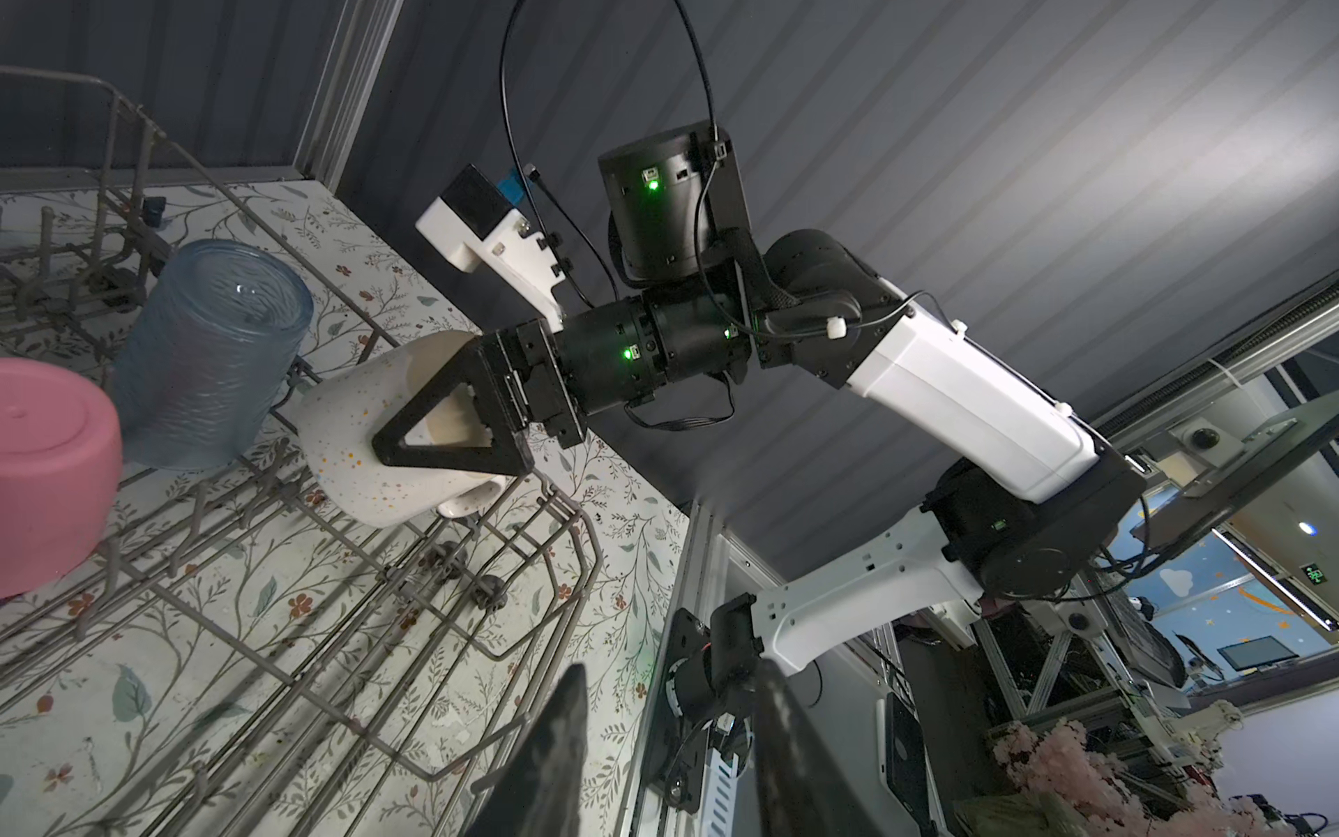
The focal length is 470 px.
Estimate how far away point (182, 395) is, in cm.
27.9
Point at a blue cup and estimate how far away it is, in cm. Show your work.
Position in the image: (202, 364)
Endpoints: (152, 466), (259, 250)
Span in pixels = sqrt((259 - 152)^2 + (466 - 250)^2) = 241 px
True span: about 14.8 cm
Depth = focal length * true span / span in pixels = 470 * 14.8 / 241 = 28.9 cm
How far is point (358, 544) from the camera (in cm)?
40.7
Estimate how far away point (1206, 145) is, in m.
0.484
